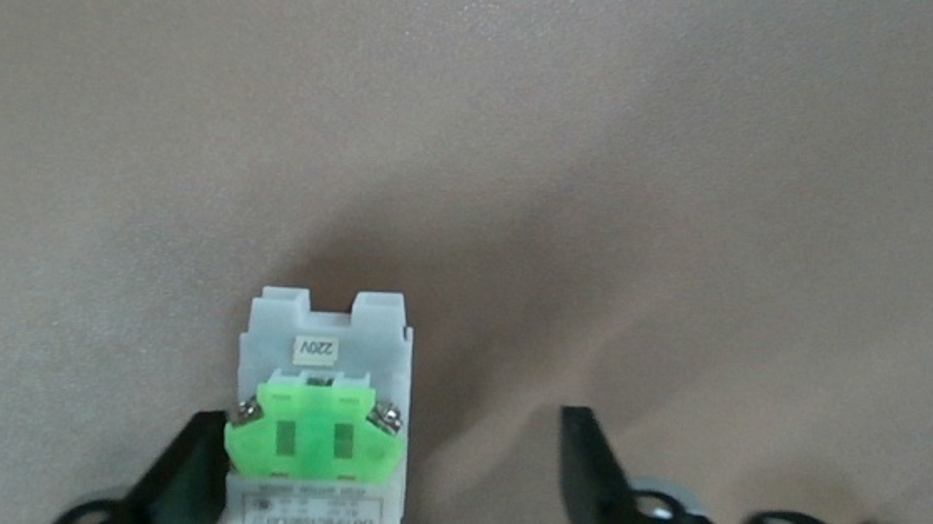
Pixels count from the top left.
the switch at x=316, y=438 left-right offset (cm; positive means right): -1.4
